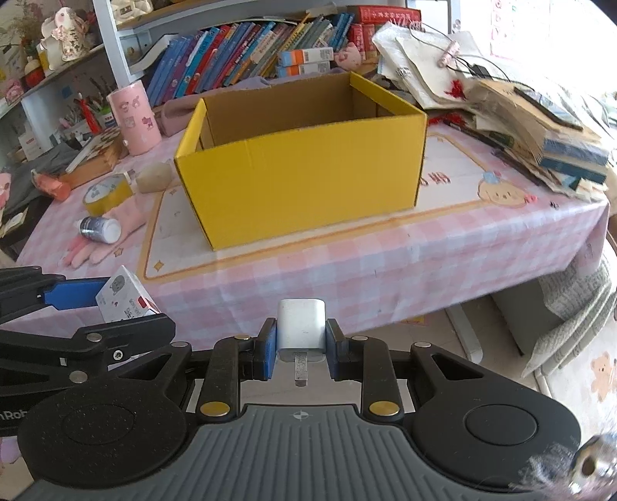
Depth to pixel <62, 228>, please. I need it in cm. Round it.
approximately 39 centimetres
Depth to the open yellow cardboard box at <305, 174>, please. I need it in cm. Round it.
approximately 25 centimetres
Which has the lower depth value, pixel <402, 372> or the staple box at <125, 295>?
pixel <402, 372>
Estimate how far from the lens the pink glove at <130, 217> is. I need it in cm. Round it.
approximately 34 centimetres
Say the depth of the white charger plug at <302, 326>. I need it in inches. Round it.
approximately 5 inches
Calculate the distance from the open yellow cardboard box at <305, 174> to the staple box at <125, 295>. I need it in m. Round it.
approximately 0.18 metres
